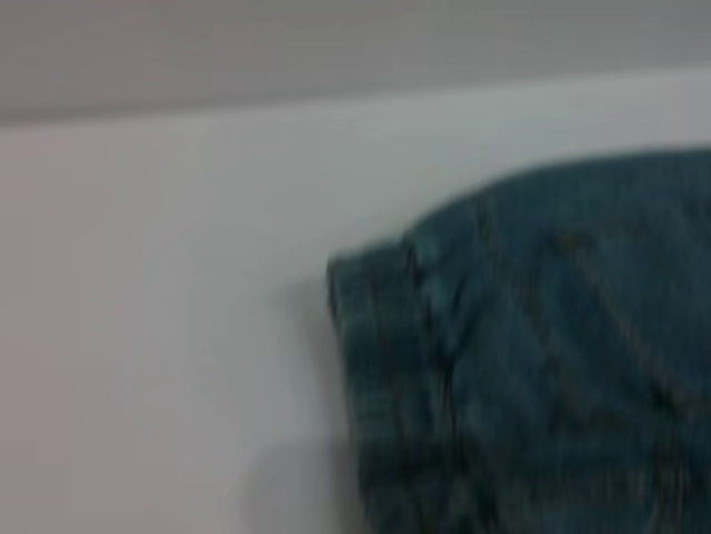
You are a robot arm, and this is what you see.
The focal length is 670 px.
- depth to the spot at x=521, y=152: 41.1 cm
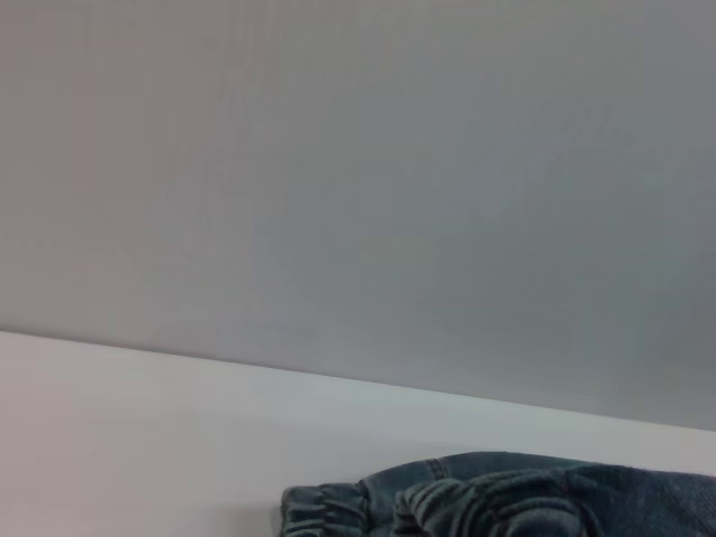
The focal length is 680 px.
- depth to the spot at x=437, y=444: 40.5 cm
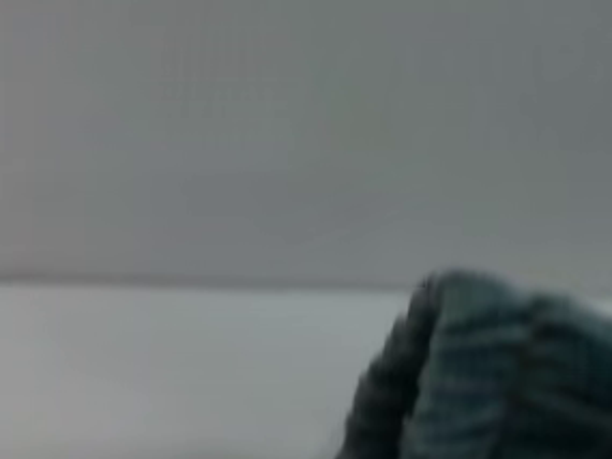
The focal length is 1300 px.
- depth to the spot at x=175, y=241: 34.2 cm
